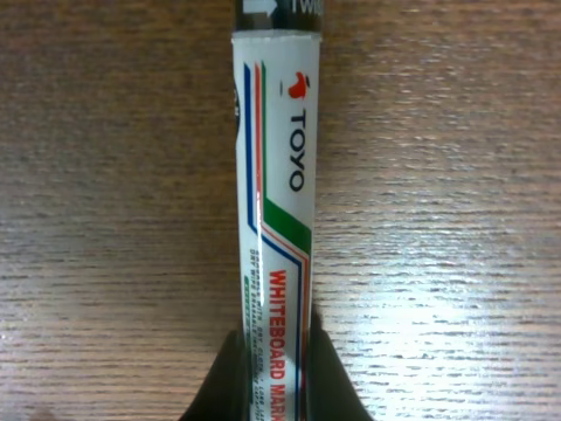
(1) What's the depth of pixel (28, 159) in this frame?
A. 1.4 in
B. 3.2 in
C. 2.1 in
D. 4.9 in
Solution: B
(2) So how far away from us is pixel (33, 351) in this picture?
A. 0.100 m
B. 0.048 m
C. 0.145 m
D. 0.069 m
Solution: A
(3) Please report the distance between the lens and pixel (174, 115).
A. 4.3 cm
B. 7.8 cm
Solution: B
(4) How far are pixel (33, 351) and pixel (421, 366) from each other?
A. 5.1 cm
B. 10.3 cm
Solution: B
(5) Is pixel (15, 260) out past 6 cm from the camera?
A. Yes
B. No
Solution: A
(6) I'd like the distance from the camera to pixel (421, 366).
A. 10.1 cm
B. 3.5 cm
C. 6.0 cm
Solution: A
